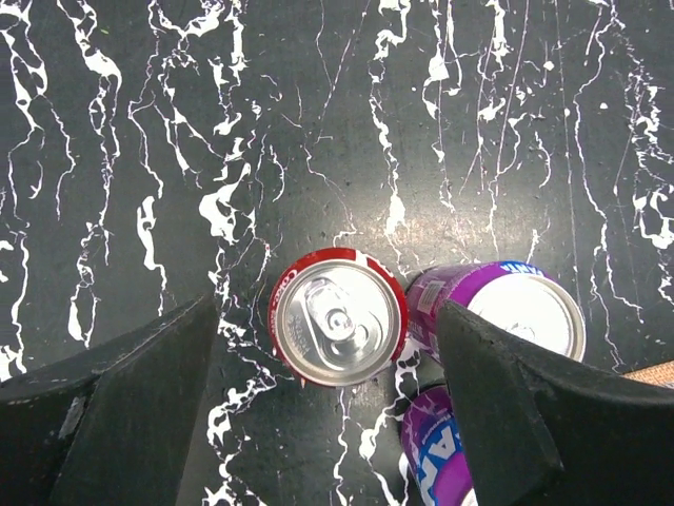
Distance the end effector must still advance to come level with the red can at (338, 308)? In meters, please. 0.015 meters
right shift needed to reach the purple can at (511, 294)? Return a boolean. true
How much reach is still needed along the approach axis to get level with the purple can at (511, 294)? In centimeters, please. 1.9 centimeters
